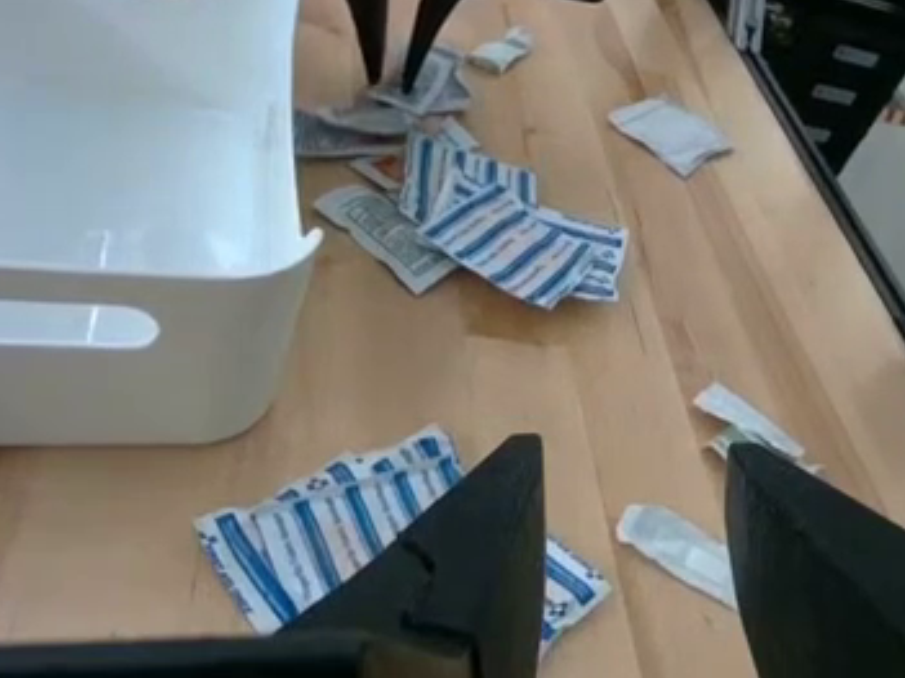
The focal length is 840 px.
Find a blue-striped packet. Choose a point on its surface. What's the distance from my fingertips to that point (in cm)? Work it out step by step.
Where the fingertips would meet: at (646, 476), depth ≈ 11.0 cm
Blue-striped packet: at (519, 253), depth ≈ 35.4 cm
Forward = object depth − fingertip depth = 35.4 − 11.0 = 24.4 cm
Right of the fingertips ≈ -3.1 cm
Down from the fingertips ≈ -5.1 cm
Total distance = √(forward² + right² + down²) = √(24.4² + (-3.1)² + (-5.1)²) = 25.1 cm
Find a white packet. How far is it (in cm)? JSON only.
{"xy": [656, 529], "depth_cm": 29.0}
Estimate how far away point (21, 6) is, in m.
0.32
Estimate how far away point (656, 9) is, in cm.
61.3
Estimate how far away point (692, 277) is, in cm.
39.9
